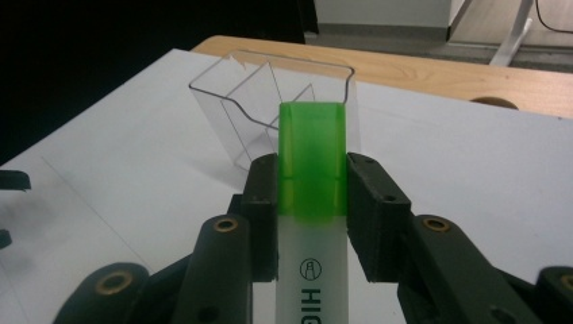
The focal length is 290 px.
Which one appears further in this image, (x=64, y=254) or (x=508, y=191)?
(x=64, y=254)

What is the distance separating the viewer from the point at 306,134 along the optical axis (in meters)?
0.09

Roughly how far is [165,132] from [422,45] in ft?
4.90

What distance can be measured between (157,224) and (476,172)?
0.955ft

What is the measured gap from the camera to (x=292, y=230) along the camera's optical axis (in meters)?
0.09

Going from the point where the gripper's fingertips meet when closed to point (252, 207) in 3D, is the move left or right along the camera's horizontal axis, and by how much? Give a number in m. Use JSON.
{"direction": "left", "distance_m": 0.017}

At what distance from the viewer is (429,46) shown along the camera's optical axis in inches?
57.41

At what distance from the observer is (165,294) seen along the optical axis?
0.202ft

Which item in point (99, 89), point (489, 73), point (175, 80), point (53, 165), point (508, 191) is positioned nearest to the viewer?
point (508, 191)

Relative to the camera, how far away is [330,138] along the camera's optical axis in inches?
3.67

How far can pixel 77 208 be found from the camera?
1.081 ft

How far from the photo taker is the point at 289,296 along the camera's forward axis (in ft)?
0.28

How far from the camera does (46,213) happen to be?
0.34 meters

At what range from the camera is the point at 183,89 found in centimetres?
45.7

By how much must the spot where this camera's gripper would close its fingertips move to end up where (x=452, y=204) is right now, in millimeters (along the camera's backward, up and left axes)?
(-113, -27, -119)

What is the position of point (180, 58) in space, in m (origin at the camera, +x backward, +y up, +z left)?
(-0.535, 0.188, 0.193)

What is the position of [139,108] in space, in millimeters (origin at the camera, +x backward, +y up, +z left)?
(-447, 81, 223)

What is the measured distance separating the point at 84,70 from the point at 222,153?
802 millimetres

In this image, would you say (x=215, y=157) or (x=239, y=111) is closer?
(x=239, y=111)

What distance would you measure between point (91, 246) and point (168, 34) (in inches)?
38.28

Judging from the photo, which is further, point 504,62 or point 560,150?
point 504,62

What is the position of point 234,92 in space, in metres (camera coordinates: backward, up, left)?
(-0.235, 0.055, 0.041)

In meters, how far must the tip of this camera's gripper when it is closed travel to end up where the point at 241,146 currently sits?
0.16

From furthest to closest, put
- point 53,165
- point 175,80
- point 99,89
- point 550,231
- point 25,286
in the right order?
point 99,89, point 175,80, point 53,165, point 25,286, point 550,231

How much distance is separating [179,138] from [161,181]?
7.0 cm

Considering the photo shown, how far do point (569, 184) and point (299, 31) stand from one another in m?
1.55

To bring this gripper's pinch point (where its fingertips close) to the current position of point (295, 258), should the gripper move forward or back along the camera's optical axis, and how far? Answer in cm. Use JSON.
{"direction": "back", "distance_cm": 2.6}
